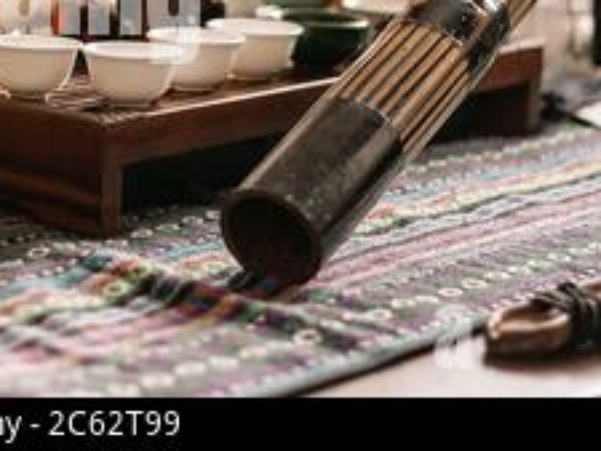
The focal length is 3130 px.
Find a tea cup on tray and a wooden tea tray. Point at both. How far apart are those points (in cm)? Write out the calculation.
Tea cup on tray: at (201, 57), depth ≈ 184.6 cm
Wooden tea tray: at (62, 132), depth ≈ 177.7 cm
Gap in the image plane ≈ 9.2 cm
Depth gap = 184.6 - 177.7 = 6.9 cm
Distance = √(gap in the image plane² + depth gap²) = √(9.2² + 6.9²) = 11.5 cm
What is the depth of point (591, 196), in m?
1.926
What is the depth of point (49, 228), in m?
1.791
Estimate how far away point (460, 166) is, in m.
1.989
